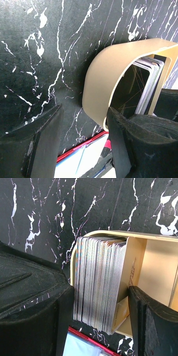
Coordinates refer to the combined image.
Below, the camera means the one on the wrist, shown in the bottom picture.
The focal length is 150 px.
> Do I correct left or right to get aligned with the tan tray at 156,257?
Easy: right.
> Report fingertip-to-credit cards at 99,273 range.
The credit cards at 99,273 are 0.9 inches away.
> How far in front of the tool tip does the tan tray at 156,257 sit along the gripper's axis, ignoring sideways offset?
Around 1.2 inches forward.
